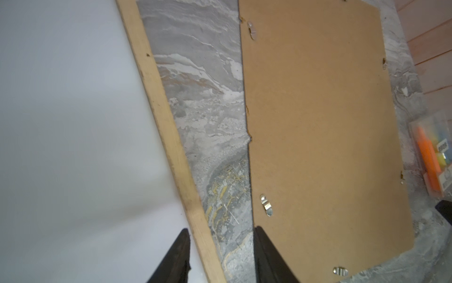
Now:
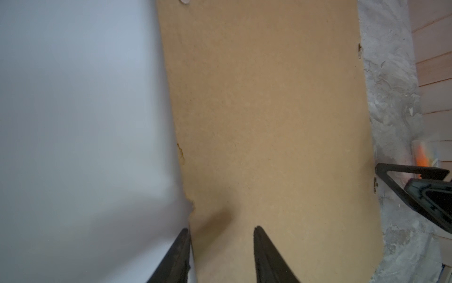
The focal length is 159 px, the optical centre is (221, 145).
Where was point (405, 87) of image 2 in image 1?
[392, 67]
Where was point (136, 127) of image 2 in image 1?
[77, 137]
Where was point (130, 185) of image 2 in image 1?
[74, 185]
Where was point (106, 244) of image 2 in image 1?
[56, 233]
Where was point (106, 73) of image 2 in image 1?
[51, 98]
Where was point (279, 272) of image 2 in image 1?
on the gripper
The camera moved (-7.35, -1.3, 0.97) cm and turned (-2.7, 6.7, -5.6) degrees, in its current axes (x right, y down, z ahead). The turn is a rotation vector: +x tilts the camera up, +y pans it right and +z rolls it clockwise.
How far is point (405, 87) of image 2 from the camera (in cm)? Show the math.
In image 1: (392, 67)
Lens distortion: small
Without the rotation = (392, 67) rotated by (2.7, -6.7, 5.6) degrees = (365, 82)
Shift in x = 365 - 405 = -40 px
Pixels from centre = 365 - 221 = 144 px
Depth = (focal length * move right - pixels from centre * move ahead) / shift = (159 * (-7.35) - 144 * 0.97) / (-40) = (-1168.65 - 139.68) / (-40) = -1308.33 / (-40) = 32.7 cm
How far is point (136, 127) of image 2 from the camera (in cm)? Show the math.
In image 1: (77, 137)
Lens distortion: small
Without the rotation = (77, 137) rotated by (2.7, -6.7, 5.6) degrees = (40, 111)
Shift in x = 40 - 136 = -96 px
Pixels from centre = 40 - 221 = -181 px
Depth = (focal length * move right - pixels from centre * move ahead) / shift = (159 * (-7.35) - (-181) * 0.97) / (-96) = (-1168.65 - (-175.57)) / (-96) = -993.08 / (-96) = 10.3 cm
